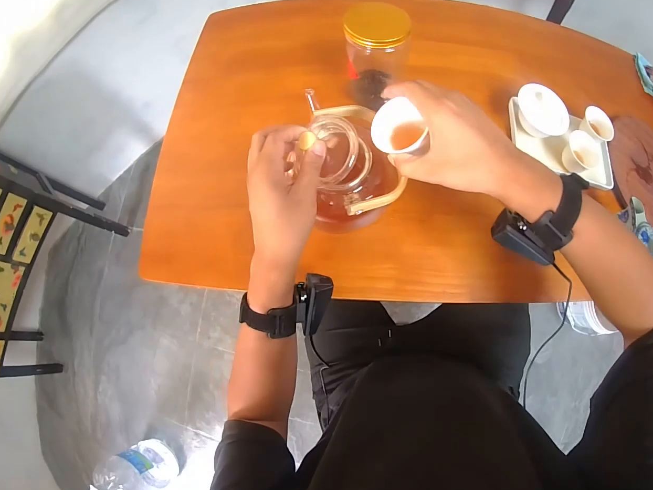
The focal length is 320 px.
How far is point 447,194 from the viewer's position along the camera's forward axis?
41.6 cm

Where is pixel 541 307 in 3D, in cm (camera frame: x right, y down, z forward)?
(81.4, 24.0, 100.8)

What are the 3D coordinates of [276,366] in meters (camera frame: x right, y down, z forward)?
(-0.052, 0.129, 0.322)

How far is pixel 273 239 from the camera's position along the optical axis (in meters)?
0.287

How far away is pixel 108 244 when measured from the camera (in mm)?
1348

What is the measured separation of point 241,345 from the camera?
1.059ft

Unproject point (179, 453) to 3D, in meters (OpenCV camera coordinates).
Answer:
(-0.628, 0.907, 1.073)

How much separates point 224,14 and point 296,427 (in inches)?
51.98

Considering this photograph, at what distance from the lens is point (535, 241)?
0.259 meters

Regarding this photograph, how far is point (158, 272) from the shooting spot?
460mm

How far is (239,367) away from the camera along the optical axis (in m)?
0.326

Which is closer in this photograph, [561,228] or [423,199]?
[561,228]

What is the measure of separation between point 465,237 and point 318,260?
0.198 metres

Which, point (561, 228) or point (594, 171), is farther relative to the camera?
point (594, 171)

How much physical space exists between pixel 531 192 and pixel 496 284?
8.18 inches

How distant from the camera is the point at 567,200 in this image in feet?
0.668

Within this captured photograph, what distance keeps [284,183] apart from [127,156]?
4.702 feet

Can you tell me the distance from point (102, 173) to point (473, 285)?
64.81 inches

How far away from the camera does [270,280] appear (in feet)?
0.973

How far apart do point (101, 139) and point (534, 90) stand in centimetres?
148.9
